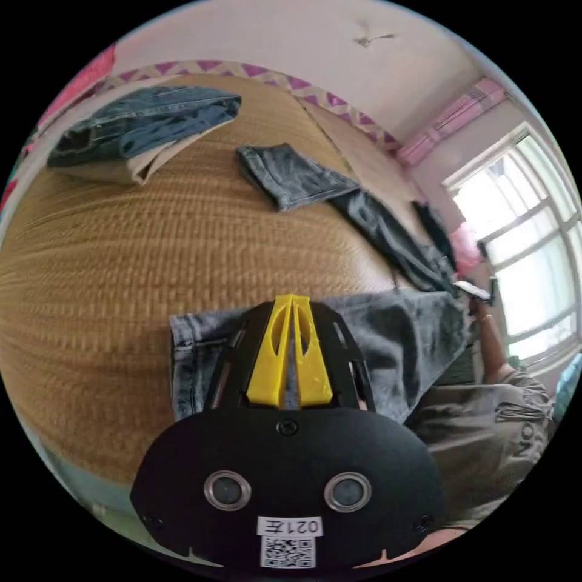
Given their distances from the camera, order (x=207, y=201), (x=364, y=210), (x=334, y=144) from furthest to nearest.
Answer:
(x=334, y=144)
(x=364, y=210)
(x=207, y=201)

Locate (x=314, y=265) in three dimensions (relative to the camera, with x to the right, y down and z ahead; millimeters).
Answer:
(39, -54, 300)

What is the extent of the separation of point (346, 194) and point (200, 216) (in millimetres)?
388

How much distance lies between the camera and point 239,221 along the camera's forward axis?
25.9cm

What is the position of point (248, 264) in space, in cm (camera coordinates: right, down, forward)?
(-6.4, -4.7, 24.4)

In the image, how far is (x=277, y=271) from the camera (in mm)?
263

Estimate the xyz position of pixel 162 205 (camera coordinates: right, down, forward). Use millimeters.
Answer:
(-208, -144, 203)

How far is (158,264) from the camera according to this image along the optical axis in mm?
184

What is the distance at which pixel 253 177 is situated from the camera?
0.30 metres

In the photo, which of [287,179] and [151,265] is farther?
[287,179]

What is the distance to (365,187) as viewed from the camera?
56.4 centimetres

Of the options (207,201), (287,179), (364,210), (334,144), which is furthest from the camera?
(334,144)

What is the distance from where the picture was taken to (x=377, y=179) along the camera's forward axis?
73.0cm

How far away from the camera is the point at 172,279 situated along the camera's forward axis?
188 millimetres

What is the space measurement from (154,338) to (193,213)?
0.629 ft

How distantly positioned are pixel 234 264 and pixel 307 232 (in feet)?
0.53

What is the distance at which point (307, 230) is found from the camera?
0.32 metres

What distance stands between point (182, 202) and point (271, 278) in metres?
0.20

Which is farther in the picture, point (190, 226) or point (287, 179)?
point (287, 179)

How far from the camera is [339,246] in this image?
0.35m

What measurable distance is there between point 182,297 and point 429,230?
137.2cm

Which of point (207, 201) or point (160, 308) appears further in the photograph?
point (207, 201)

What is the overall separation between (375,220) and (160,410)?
0.64 metres
